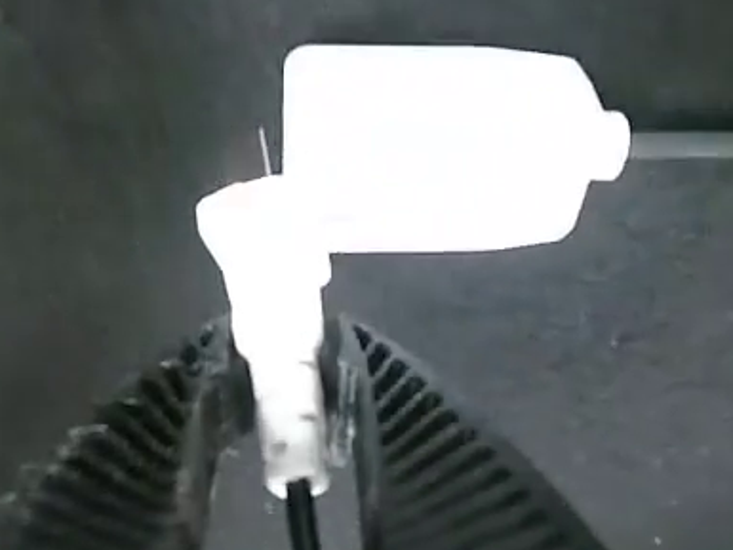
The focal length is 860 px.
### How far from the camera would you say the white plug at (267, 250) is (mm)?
115

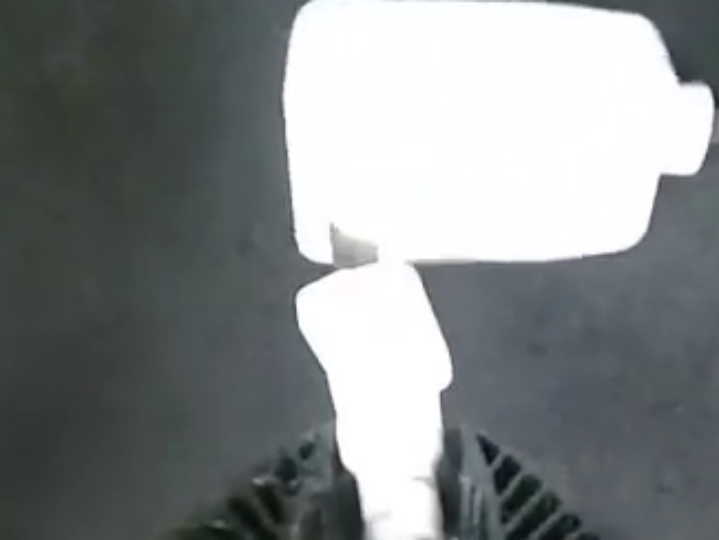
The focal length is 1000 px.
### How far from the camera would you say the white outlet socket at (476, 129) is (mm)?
127

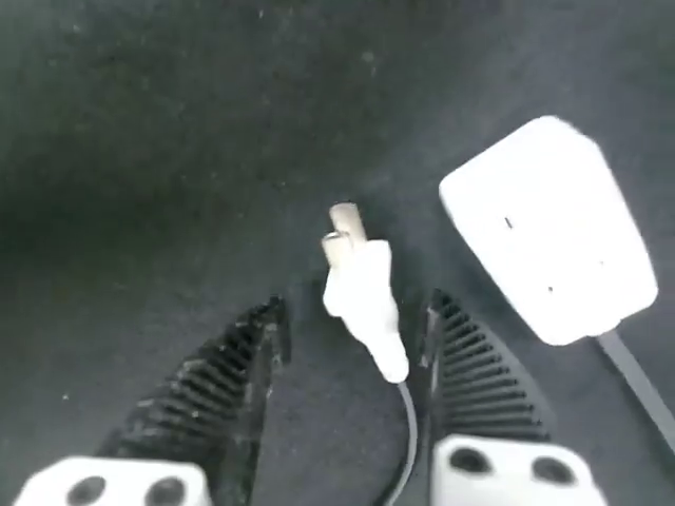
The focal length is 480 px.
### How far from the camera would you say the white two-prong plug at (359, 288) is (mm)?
120

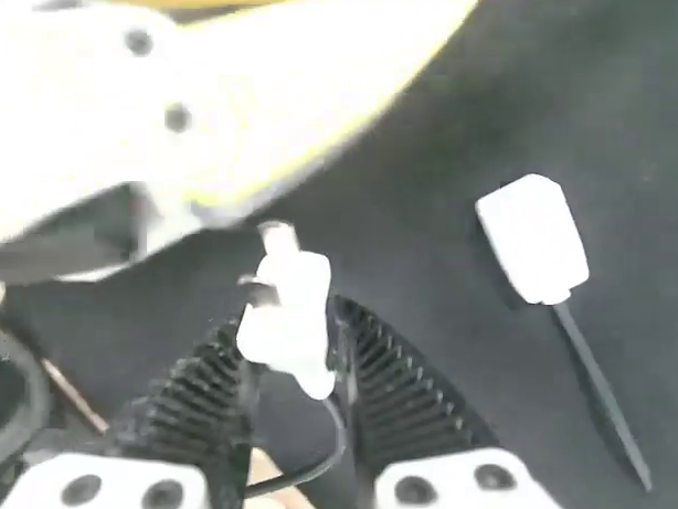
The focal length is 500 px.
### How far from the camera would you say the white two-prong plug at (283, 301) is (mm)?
113

